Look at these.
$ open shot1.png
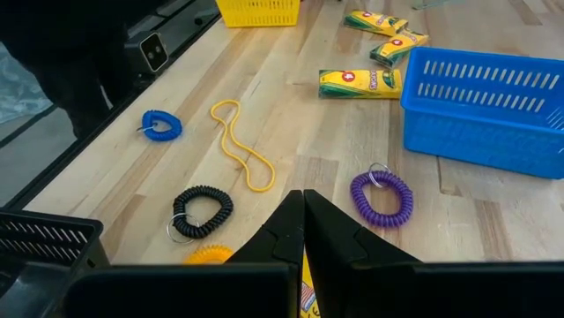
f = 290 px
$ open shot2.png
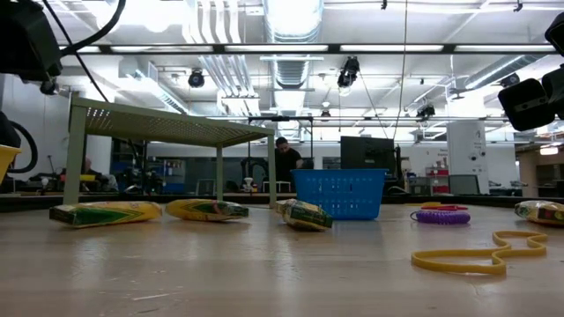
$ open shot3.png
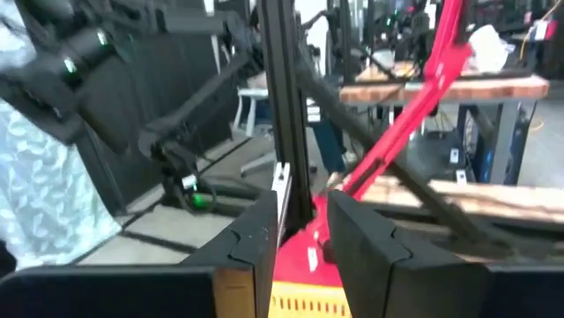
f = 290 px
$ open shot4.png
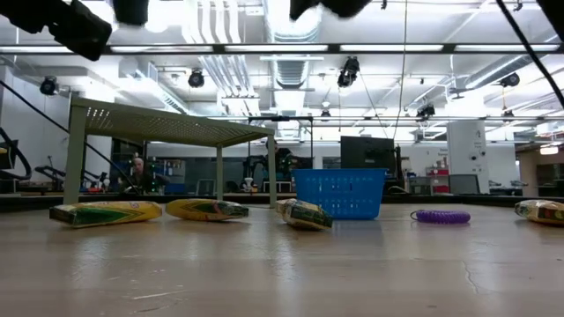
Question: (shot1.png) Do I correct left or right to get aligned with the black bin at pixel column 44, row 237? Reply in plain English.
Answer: Confirmed: left.

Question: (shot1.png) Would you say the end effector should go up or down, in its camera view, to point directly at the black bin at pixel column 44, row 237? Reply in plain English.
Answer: Needs to go down.

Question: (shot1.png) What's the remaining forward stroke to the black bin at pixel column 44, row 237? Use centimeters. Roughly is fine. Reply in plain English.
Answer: Roughly 8 centimeters.

